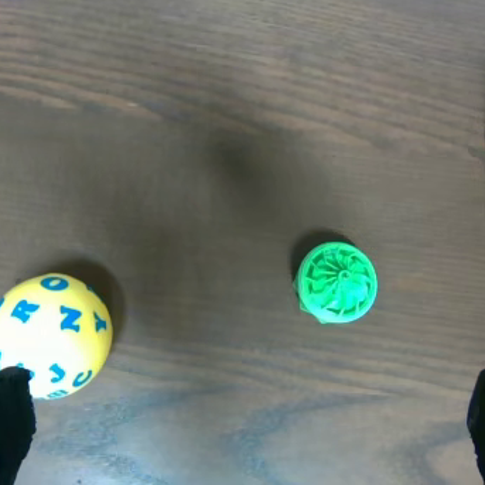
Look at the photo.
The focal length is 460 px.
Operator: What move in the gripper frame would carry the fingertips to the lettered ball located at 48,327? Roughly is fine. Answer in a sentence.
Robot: The hand-frame displacement from the fingertips to the lettered ball located at 48,327 is 0.10 m left, 0.07 m down and 0.11 m forward.
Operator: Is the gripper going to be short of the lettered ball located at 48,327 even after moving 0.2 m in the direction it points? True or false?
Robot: False.
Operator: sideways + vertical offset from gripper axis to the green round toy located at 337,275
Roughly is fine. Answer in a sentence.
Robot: The alignment correction needed for the green round toy located at 337,275 in gripper coordinates is 0.06 m right and 0.08 m down.
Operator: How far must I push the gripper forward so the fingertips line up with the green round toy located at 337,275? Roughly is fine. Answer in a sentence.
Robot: Counting only the direction the gripper points, the green round toy located at 337,275 is ahead of the jaw tips by 0.18 m.
